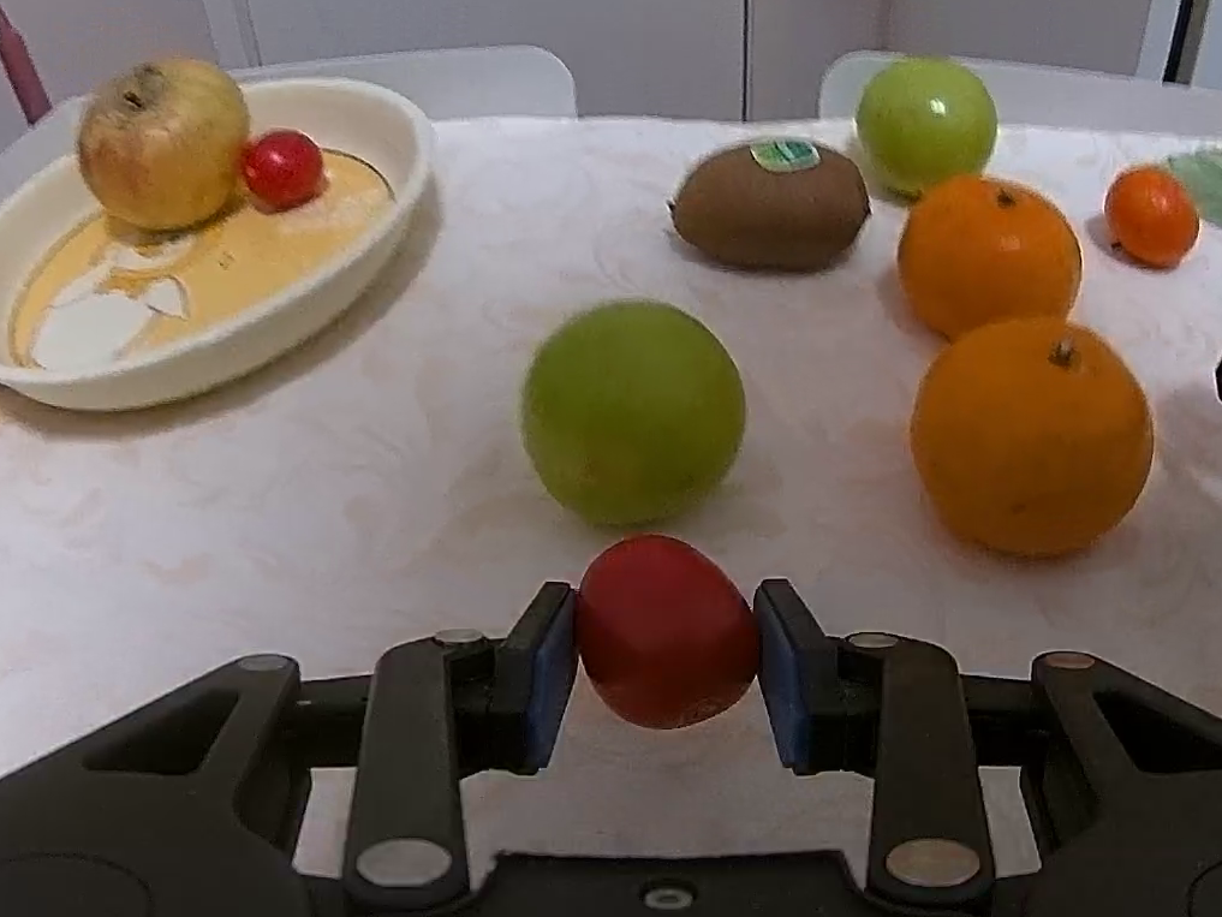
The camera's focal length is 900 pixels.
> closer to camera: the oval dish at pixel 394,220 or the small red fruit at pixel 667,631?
the small red fruit
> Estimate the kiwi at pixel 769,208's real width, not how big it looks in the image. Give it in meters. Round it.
0.04 m
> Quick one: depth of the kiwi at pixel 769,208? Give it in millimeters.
281 mm
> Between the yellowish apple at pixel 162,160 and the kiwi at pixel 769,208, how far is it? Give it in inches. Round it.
9 in
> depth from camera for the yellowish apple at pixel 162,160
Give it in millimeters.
286 mm
